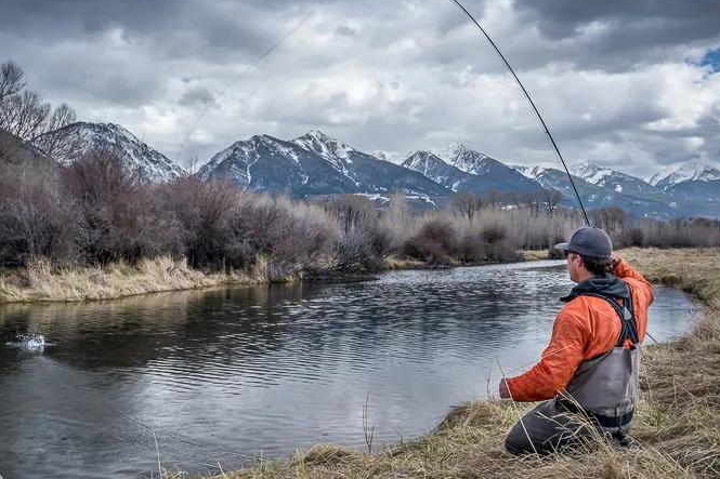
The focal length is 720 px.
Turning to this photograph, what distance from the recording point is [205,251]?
38450mm

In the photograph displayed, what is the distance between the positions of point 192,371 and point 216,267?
78.6 ft

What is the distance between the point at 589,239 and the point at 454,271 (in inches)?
1915

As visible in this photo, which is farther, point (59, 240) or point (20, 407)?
point (59, 240)

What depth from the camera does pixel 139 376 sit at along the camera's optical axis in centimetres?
1425

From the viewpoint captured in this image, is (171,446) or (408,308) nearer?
(171,446)

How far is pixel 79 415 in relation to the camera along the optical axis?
11.3 metres

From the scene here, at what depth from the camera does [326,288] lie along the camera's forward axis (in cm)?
3690

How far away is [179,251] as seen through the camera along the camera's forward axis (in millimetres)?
36044

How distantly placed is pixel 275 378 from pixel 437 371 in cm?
341

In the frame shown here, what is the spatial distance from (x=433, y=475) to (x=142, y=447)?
217 inches

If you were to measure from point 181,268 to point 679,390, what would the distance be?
2851 cm

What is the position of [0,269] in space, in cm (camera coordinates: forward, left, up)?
(2788, 1426, -122)

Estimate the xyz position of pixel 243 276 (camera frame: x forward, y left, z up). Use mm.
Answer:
(38676, 6306, -1983)

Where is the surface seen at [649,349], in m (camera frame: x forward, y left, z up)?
(14.91, -5.74, -2.19)

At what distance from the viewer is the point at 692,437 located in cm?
565

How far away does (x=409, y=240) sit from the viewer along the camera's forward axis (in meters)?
64.4

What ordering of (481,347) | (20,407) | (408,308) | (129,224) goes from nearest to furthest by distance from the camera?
(20,407), (481,347), (408,308), (129,224)

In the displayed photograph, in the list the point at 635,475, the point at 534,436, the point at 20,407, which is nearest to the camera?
the point at 635,475

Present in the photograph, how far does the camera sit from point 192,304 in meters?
27.4

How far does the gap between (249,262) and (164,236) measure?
620 centimetres

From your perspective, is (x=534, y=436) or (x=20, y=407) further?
(x=20, y=407)

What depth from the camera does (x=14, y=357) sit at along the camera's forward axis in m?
15.6
